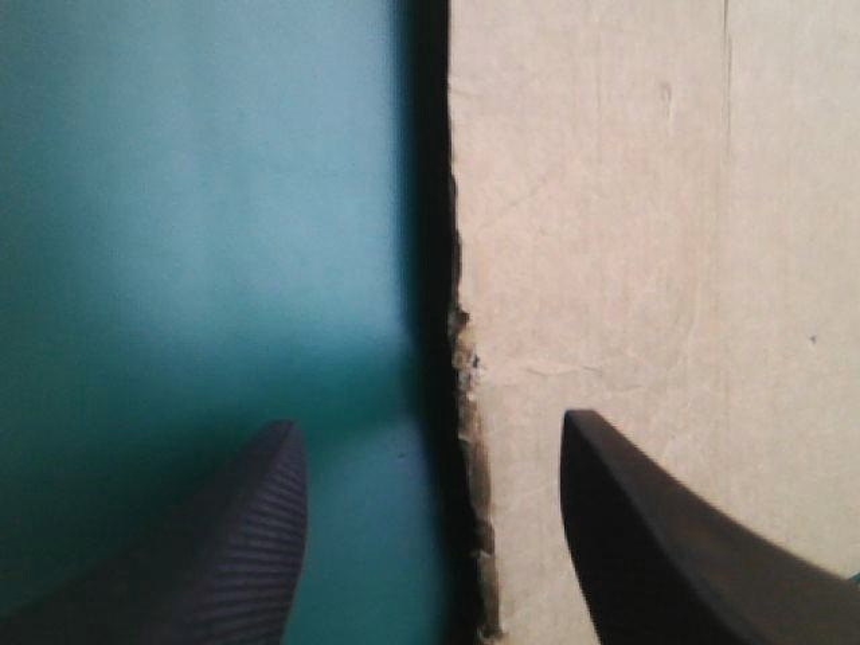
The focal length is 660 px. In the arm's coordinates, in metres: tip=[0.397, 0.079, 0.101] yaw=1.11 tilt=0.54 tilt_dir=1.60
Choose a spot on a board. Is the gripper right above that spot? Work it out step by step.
Board: pixel (645, 242)
Going straight down, the gripper lands at: (373, 424)
Error right in the image ~ 0.079 m
Error up in the image ~ 0.036 m
Image right, in the arm's axes = (cos(yaw), sin(yaw)) = (cos(1.11), sin(1.11)) = (0.445, 0.896)
Image up, in the arm's axes = (-sin(yaw), cos(yaw)) = (-0.896, 0.445)
Move = error right * image right + error up * image up = 0.079 * (0.445, 0.896) + 0.036 * (-0.896, 0.445) = (0.003, 0.087) m
New position = tip + move = (0.397, 0.079) + (0.003, 0.087) = (0.400, 0.166) m
Length of the move = sqrt(0.003**2 + 0.087**2) = 0.087 m
Lined up (within 0.02 m)? 0.087 >= 0.02, so no
